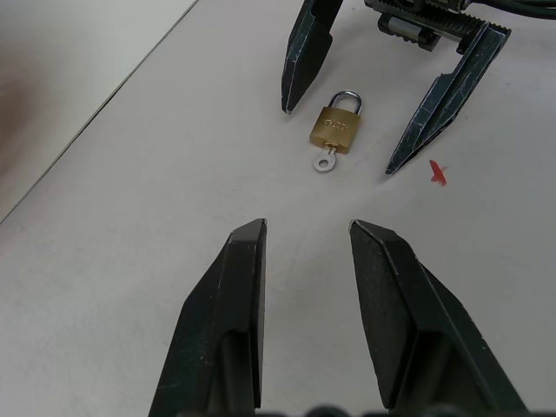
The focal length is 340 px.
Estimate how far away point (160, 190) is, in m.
0.196
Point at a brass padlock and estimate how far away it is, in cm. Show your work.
Position in the image: (336, 126)
Edges: (317, 121), (353, 139)
Size in the image = sqrt((353 - 317)^2 + (139 - 121)^2) = 40 px
Real size ≈ 2.3 cm
Distance = focal length * real size / size in the image = 340 * 2.3 / 40 = 19.5 cm
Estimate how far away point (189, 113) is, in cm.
21.7
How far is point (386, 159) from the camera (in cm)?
18.5
